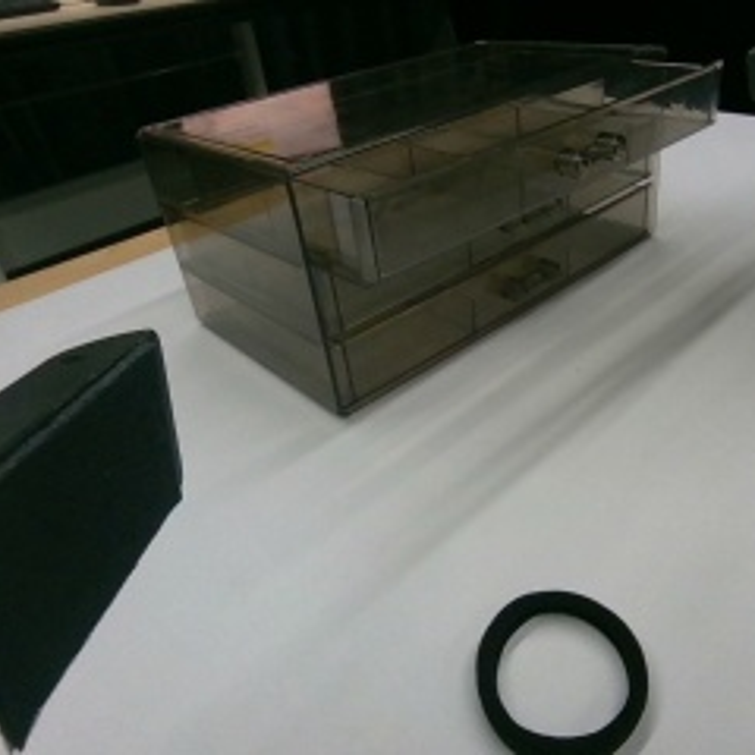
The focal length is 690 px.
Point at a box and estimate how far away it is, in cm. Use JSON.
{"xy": [391, 199], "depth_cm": 26.4}
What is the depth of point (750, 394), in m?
0.28
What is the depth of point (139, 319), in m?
0.38
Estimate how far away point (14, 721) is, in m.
0.06
